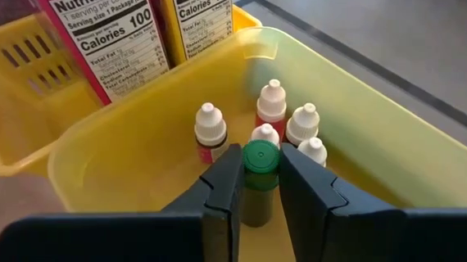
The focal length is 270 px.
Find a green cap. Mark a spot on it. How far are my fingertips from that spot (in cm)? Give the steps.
Where the fingertips would meet: pixel (265, 158), depth: about 10.9 cm
Green cap: pixel (260, 151), depth: about 10.3 cm
Forward = object depth - fingertip depth = 10.3 - 10.9 = -0.6 cm
Right of the fingertips: about -0.2 cm
Down from the fingertips: about -0.4 cm
Total distance = sqrt(forward^2 + right^2 + down^2) = sqrt((-0.6)^2 + (-0.2)^2 + (-0.4)^2) = 0.7 cm
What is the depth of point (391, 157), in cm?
12.5
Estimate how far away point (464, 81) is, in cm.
137.0
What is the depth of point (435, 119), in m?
1.23
